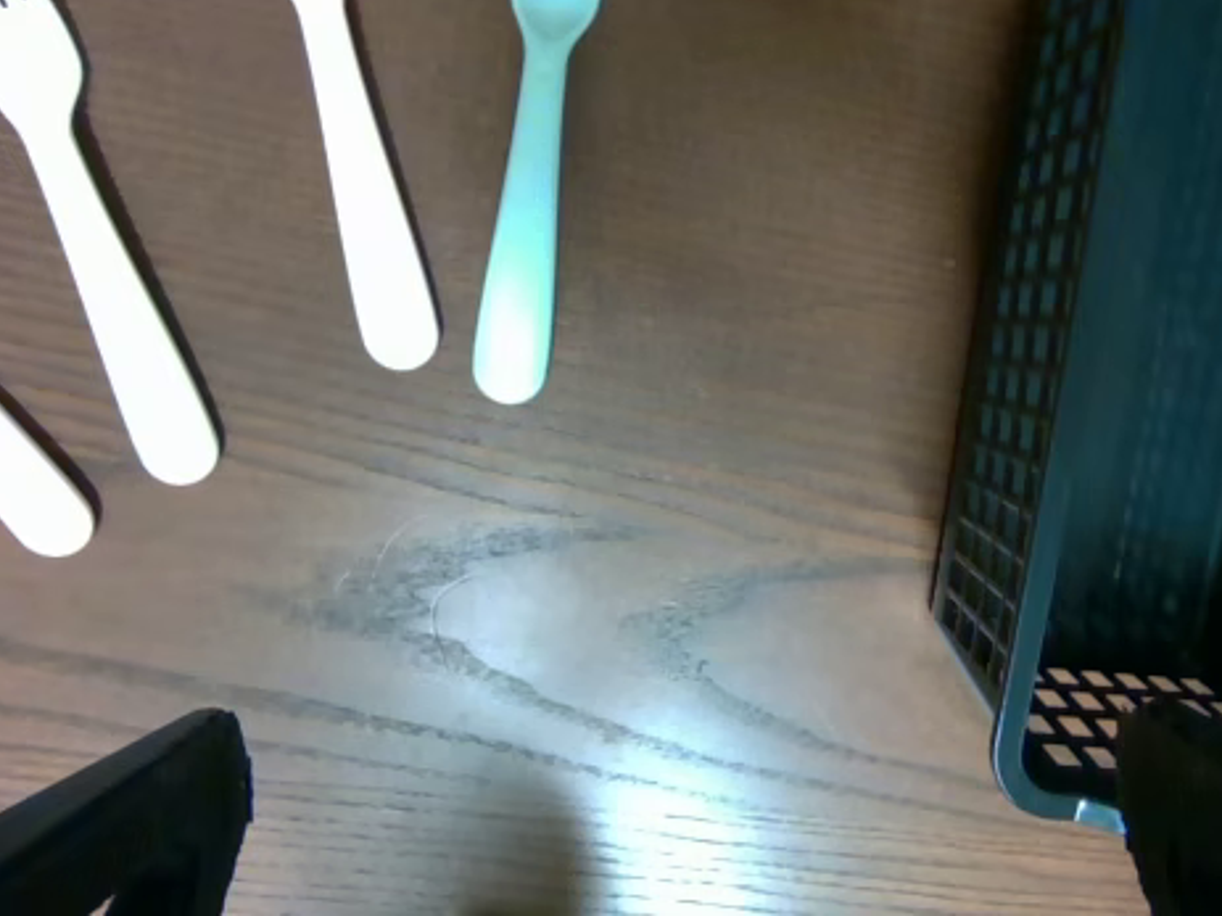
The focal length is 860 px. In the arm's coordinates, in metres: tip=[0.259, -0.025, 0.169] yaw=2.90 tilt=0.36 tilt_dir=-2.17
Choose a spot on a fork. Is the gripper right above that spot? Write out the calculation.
Fork: pixel (25, 54)
Going straight down, the gripper lands at: (632, 479)
Gap right in the image ≈ -0.167 m
Gap up in the image ≈ 0.121 m
Image right, in the arm's axes = (cos(yaw), sin(yaw)) = (cos(2.90), sin(2.90)) = (-0.971, 0.239)
Image up, in the arm's axes = (-sin(yaw), cos(yaw)) = (-0.239, -0.971)
Move = gap right × image right + gap up × image up = -0.167 × (-0.971, 0.239) + 0.121 × (-0.239, -0.971) = (0.133, -0.157) m
New position = tip + move = (0.259, -0.025) + (0.133, -0.157) = (0.392, -0.182) m
Distance to move = √(0.133² + (-0.157)²) = 0.206 m
Lined up (within 0.02 m)? 0.206 ≥ 0.02, so no
